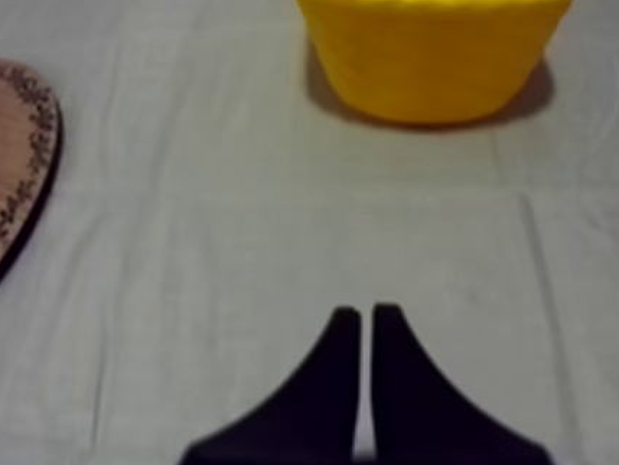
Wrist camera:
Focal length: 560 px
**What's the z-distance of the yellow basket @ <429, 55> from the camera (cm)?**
That's 29.9 cm.

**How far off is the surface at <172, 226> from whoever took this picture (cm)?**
Roughly 32.7 cm.

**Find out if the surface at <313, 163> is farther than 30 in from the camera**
no

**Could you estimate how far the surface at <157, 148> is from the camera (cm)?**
Around 36.7 cm.

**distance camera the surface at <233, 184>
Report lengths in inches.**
Its depth is about 13.5 in.

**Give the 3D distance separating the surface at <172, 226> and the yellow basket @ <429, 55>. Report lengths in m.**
0.178 m or so.

